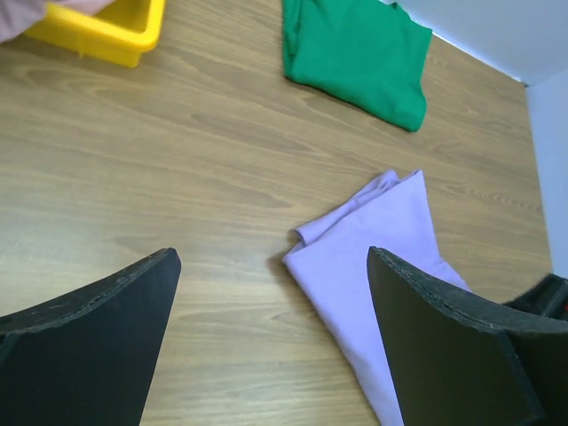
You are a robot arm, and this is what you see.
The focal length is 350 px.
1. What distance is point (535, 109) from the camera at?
roughly 757 mm
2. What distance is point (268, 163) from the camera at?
roughly 413 mm
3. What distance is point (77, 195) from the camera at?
roughly 312 mm
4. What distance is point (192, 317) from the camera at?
roughly 335 mm
